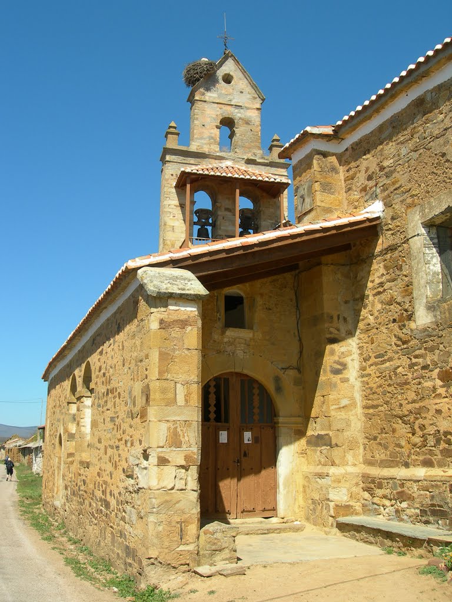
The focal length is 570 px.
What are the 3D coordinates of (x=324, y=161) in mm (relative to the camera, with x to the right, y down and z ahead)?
(1656, -2348, 9641)

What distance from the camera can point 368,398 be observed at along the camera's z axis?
8.53 m

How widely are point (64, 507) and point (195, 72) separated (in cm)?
1289

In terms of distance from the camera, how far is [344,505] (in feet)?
27.1

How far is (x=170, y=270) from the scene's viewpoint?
22.9ft

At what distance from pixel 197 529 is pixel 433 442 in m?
3.16

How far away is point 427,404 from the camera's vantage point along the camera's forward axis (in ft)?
24.2

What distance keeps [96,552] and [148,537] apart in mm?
3563

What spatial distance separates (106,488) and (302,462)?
3.10m

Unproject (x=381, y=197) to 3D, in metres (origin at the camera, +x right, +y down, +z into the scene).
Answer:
(2.33, -1.55, 8.61)

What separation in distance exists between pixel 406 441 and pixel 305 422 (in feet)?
6.83

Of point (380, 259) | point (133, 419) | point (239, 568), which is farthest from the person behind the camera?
point (380, 259)

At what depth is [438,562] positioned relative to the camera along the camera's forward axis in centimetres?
585

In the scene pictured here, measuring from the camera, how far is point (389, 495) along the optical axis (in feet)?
25.4

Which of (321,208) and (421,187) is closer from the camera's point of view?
(421,187)

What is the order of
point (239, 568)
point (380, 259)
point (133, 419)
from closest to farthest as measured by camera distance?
1. point (239, 568)
2. point (133, 419)
3. point (380, 259)

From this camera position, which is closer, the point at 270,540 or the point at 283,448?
the point at 270,540

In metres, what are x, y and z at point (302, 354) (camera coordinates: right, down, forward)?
(1.29, 0.90, 9.68)

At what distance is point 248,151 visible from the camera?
17.6 m

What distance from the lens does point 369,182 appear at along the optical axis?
8930 millimetres

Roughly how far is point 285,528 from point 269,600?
335 centimetres

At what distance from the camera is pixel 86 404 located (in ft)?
40.5

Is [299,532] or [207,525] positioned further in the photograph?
[299,532]
